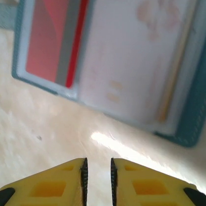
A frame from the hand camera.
Work out where to send the fingers, relative to themselves, to reach the red card located at column 46, row 23. Reply in plain English. Answer: Getting the fingertips onto the red card located at column 46, row 23 requires moving 0.038 m to the left, 0.058 m up and 0.081 m forward.
